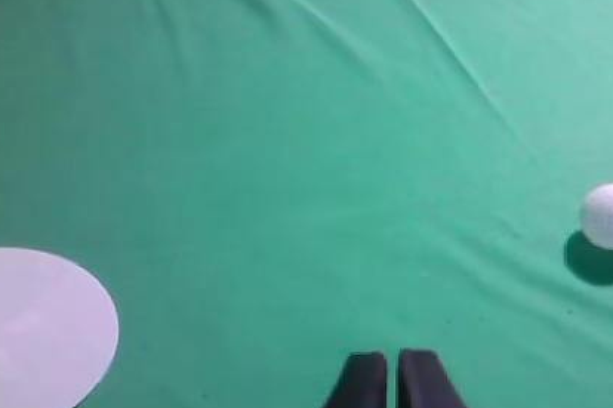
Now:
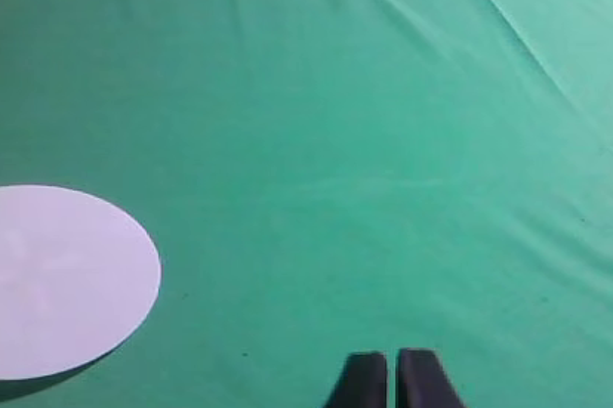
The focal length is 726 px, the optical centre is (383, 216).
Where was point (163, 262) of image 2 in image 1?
[119, 313]
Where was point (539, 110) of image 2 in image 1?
[473, 126]
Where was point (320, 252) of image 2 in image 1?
[270, 289]
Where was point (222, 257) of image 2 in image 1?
[177, 303]
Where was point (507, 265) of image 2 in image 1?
[446, 287]
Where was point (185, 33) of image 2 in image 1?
[127, 72]
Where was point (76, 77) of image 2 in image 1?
[21, 128]
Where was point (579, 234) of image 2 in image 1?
[513, 250]
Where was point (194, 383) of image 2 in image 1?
out of view
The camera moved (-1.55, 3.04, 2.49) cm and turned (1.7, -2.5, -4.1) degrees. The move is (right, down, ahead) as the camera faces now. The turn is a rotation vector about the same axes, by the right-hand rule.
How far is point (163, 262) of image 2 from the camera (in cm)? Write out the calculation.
In image 1: (119, 313)
Lens distortion: small
Without the rotation = (119, 313) rotated by (-1.7, 2.5, 4.1) degrees = (146, 316)
Parallax in y = 316 - 262 = 54 px
Pixels from centre = 316 - 216 = 100 px
Depth = (focal length * move down - pixels from centre * move ahead) / parallax = (726 * 3.04 - 100 * 2.49) / 54 = (2207.04 - 249) / 54 = 1958.04 / 54 = 36.3 cm
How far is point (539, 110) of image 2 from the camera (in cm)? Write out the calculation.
In image 1: (473, 126)
Lens distortion: small
Without the rotation = (473, 126) rotated by (-1.7, 2.5, 4.1) degrees = (510, 155)
Parallax in y = 155 - 110 = 45 px
Pixels from centre = 155 - 216 = -61 px
Depth = (focal length * move down - pixels from centre * move ahead) / parallax = (726 * 3.04 - (-61) * 2.49) / 45 = (2207.04 - (-151.89)) / 45 = 2358.93 / 45 = 52.4 cm
